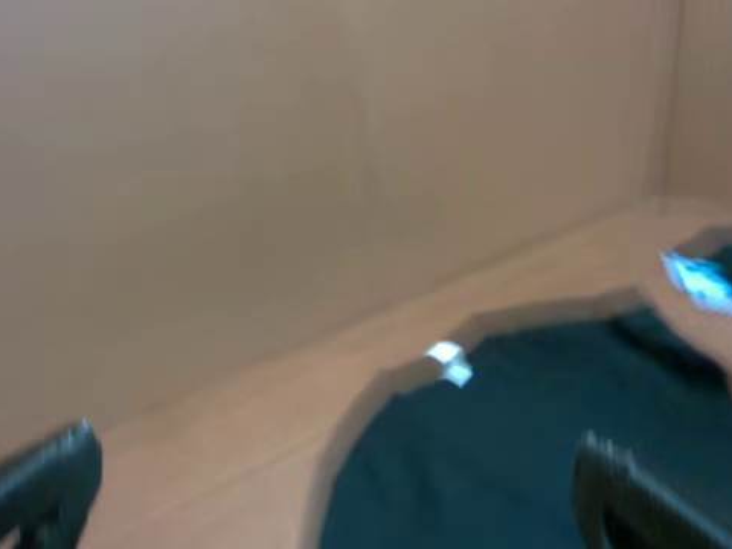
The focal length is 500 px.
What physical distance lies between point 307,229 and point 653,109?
66.5 cm

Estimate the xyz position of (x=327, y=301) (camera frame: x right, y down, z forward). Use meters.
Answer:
(-0.052, 0.035, 0.649)

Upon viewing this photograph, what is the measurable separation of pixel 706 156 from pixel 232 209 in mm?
825

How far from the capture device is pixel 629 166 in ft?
2.90

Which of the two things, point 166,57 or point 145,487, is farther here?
point 145,487

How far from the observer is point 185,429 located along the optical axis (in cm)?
59.6

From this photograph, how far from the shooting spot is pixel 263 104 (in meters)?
0.53

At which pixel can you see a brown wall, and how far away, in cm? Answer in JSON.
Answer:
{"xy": [232, 170], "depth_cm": 53.7}

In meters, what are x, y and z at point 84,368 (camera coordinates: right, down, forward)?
(-0.304, 0.101, 0.516)

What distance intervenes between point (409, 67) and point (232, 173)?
256 millimetres

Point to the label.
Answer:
(447, 363)

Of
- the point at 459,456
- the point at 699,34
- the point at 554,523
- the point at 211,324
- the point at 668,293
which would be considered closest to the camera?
the point at 554,523

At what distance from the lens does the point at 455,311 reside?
2.416 ft

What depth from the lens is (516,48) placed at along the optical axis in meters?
0.69

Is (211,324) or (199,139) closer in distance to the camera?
(199,139)

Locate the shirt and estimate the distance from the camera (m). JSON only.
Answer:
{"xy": [536, 444], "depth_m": 0.507}

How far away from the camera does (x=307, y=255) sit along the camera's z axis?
2.018 feet

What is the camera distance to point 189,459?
1.833 ft

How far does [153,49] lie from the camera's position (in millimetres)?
464

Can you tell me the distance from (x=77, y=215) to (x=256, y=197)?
18.5 cm
